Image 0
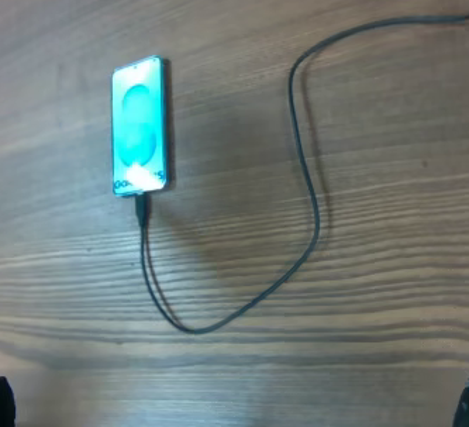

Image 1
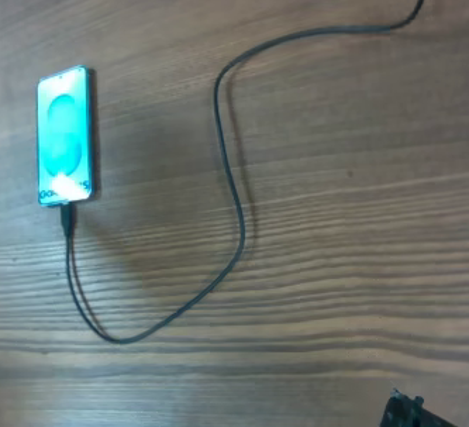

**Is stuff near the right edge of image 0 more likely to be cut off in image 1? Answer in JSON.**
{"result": "no"}

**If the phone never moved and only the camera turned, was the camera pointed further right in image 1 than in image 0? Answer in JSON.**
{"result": "yes"}

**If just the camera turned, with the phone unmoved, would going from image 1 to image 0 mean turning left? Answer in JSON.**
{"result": "yes"}

